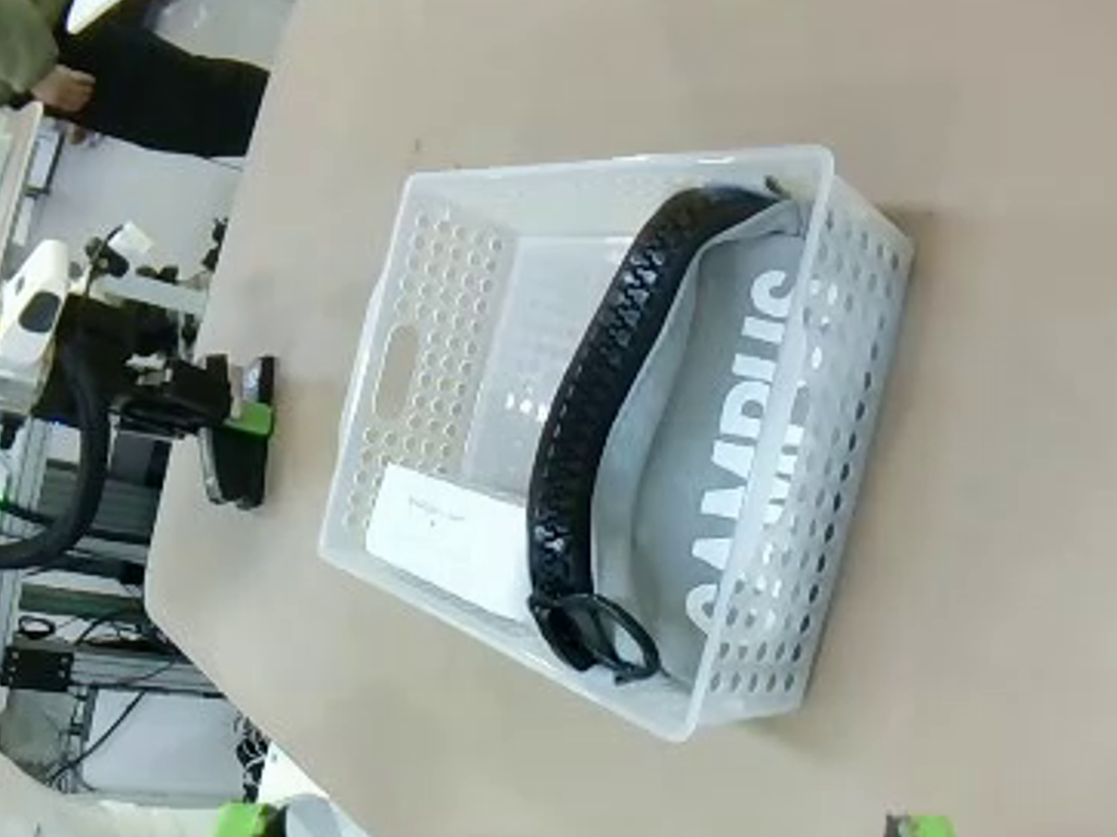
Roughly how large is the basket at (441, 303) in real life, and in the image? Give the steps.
Real size: about 21.0 cm
Edges: (546, 674), (676, 155)
Size in pixels = sqrt((676 - 546)^2 + (674 - 155)^2) = 535 px
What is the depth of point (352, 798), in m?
0.67
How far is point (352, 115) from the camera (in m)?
0.81
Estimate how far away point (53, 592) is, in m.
2.44
